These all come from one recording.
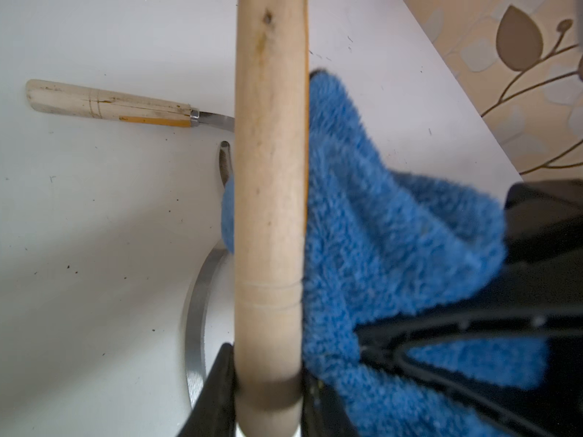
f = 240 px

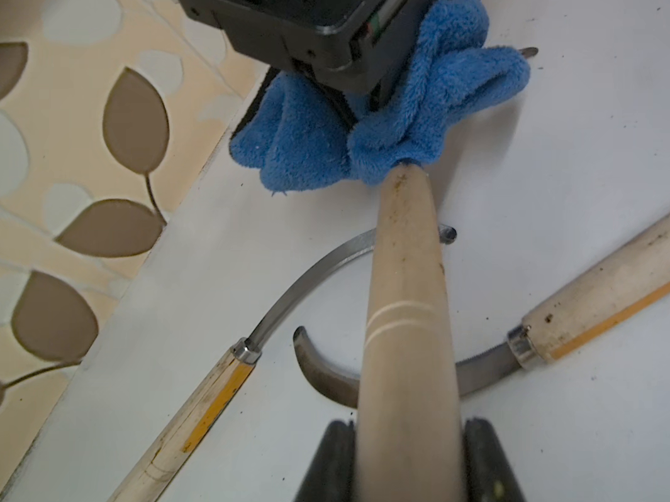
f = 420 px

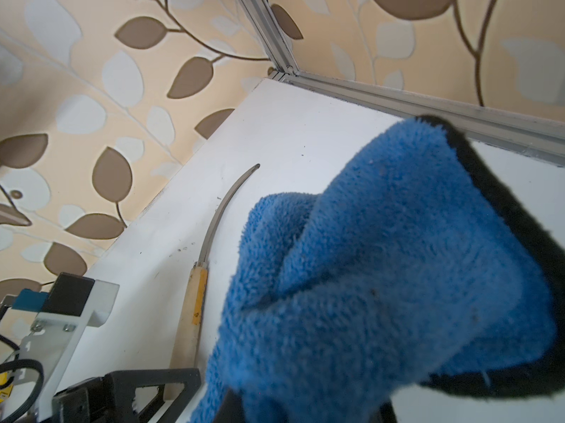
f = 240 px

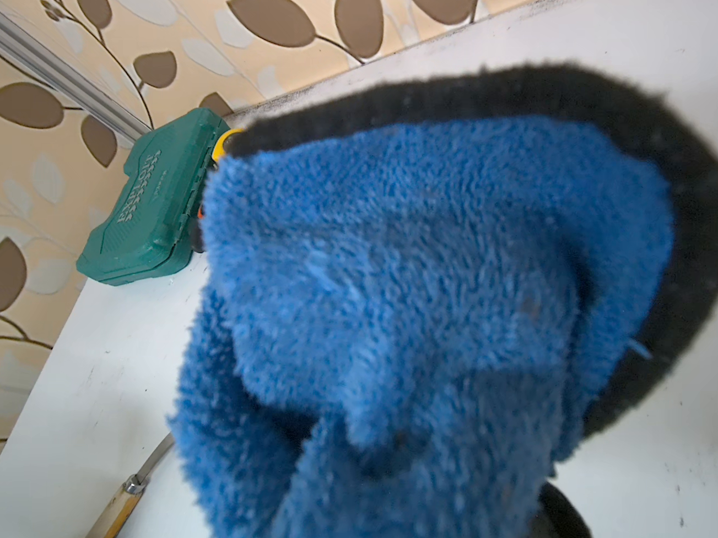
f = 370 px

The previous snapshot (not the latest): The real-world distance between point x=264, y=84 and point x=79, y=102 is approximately 35.1 cm.
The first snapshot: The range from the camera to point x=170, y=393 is 17.5 cm.
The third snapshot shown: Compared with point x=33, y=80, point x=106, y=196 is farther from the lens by 13.1 cm.
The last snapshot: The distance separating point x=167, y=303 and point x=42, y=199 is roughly 37.1 cm.
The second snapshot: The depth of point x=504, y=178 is 22.7 cm.
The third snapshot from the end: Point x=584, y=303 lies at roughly 15.3 cm from the camera.
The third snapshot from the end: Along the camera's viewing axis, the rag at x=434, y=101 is 16.9 cm out.
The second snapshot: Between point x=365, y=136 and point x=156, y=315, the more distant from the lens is point x=156, y=315.
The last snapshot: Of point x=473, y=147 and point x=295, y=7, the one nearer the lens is point x=473, y=147.
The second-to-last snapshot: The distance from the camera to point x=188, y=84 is 49.1 cm.
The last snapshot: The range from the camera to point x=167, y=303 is 50.6 cm.
